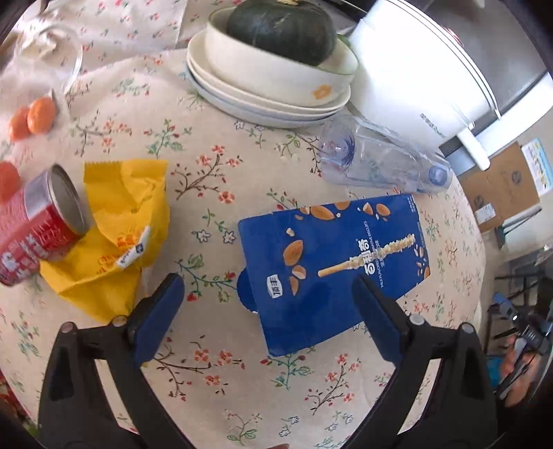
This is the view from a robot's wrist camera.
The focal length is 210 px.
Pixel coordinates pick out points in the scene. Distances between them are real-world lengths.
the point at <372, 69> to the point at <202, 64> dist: 0.191 m
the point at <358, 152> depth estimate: 0.138 m
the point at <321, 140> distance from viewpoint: 0.194 m
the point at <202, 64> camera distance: 0.136 m
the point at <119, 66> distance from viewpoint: 0.154 m
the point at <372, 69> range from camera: 0.184 m
